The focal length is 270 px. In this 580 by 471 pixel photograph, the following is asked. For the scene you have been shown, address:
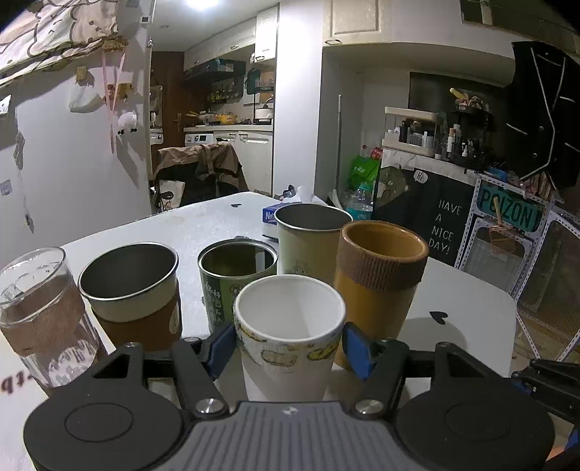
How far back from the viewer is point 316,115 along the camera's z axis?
1.529 m

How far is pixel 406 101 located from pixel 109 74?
5.821 ft

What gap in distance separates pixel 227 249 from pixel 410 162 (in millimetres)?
1408

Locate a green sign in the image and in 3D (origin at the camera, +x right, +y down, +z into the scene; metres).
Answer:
(509, 213), at (1.048, -0.241, 0.954)

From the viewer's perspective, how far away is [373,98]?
1.674 metres

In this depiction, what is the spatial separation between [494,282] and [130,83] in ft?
6.275

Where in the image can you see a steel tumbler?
(132, 286)

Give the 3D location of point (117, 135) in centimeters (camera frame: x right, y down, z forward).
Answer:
(-69.7, -52.6, 84.5)

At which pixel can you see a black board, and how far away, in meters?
(440, 232), 1.318 meters

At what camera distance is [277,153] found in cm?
189.7

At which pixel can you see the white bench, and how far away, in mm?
(202,224), 517 mm

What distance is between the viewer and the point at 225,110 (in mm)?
2826

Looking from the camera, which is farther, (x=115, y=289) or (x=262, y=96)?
(x=262, y=96)

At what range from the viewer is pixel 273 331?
0.172 metres

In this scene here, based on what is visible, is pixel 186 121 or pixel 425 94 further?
pixel 186 121

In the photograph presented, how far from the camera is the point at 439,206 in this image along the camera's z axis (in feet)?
4.191

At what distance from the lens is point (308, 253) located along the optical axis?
0.857ft

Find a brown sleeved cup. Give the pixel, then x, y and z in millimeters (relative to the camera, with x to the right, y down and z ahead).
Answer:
(378,286), at (62, 15, 178)

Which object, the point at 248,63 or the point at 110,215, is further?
the point at 248,63

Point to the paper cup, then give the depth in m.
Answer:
(289, 326), 0.177 m

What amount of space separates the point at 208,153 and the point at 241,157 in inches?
44.39

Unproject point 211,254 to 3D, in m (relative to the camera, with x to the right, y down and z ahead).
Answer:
(-0.074, -0.010, 0.254)

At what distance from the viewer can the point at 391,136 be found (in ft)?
4.440
